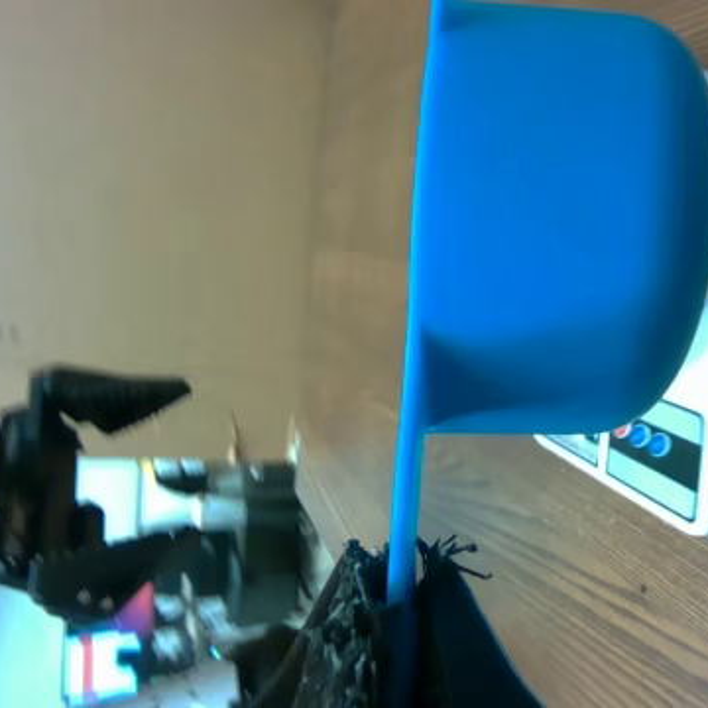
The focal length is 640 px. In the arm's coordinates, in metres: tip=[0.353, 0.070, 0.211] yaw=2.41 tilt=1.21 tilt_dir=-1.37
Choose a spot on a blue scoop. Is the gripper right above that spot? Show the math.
Blue scoop: pixel (567, 195)
Where the gripper would land: right of the image
Offset right in the image: about 0.015 m (measured in the arm's xy plane; from this camera angle, the point appears left of the landing spot)
Offset up in the image: about 0.059 m
Image right, in the arm's axes = (cos(yaw), sin(yaw)) = (cos(2.41), sin(2.41)) = (-0.744, 0.668)
Image up, in the arm's axes = (-sin(yaw), cos(yaw)) = (-0.668, -0.744)
Move = offset right * image right + offset up * image up = 0.015 * (-0.744, 0.668) + 0.059 * (-0.668, -0.744) = (-0.051, -0.034) m
Target = tip + move = (0.353, 0.070) + (-0.051, -0.034) = (0.302, 0.036) m
Length of the move = sqrt((-0.051)^2 + (-0.034)^2) = 0.061 m
Lined up (within 0.02 m)? 0.061 >= 0.02, so no
